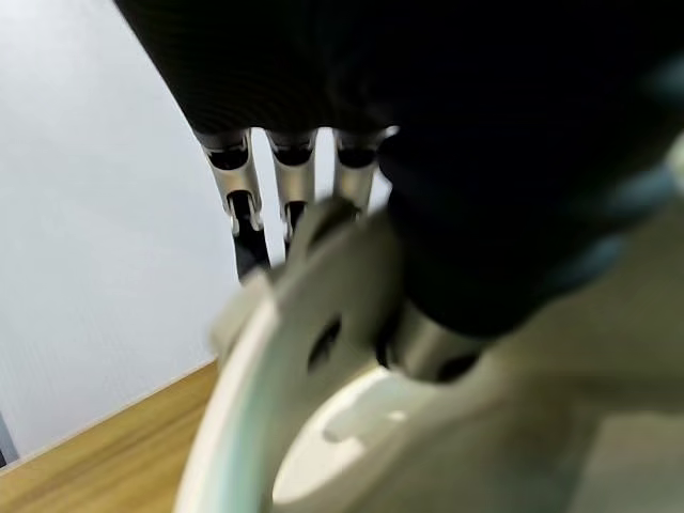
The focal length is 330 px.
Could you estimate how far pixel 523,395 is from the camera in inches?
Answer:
Maybe 5.3 in.
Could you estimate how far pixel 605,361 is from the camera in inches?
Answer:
Maybe 4.8 in.
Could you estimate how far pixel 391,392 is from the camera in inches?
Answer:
Maybe 5.0 in.
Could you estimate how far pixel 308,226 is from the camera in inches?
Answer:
Maybe 3.4 in.
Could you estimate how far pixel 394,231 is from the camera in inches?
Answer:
Maybe 2.8 in.
